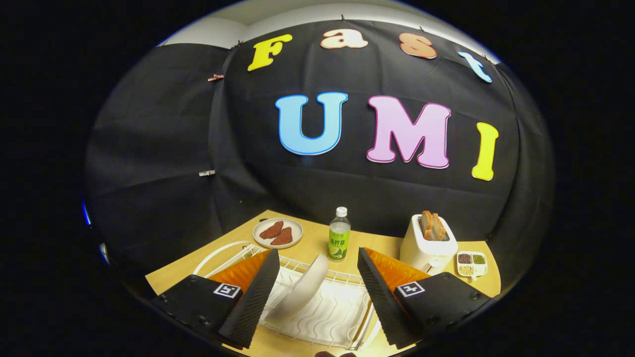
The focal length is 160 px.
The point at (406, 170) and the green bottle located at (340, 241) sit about 15.9 inches from each other.
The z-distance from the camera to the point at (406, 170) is 22.7 inches.
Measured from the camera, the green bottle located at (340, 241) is 17.2 inches away.
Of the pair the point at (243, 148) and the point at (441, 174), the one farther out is the point at (243, 148).
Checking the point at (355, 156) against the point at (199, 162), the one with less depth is the point at (355, 156).
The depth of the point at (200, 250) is 17.1 inches.
